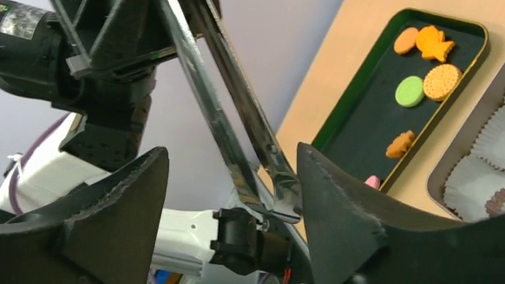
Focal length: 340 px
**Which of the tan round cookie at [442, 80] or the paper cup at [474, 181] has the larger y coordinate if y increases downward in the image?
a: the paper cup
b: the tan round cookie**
a

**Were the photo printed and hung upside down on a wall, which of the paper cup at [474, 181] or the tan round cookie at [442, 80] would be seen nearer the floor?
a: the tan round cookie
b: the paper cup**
a

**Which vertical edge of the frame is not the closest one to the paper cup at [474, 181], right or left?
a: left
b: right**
a

